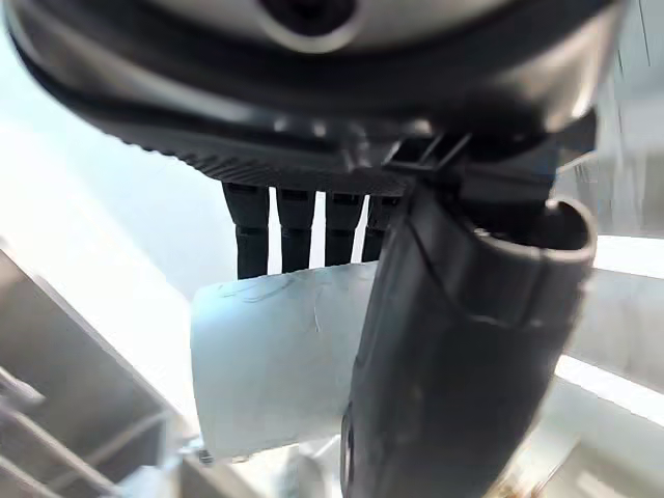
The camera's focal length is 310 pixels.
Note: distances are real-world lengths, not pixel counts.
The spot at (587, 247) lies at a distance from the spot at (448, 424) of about 4.7 cm.
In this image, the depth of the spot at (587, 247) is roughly 5.9 cm.
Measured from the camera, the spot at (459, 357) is 6.4 cm away.
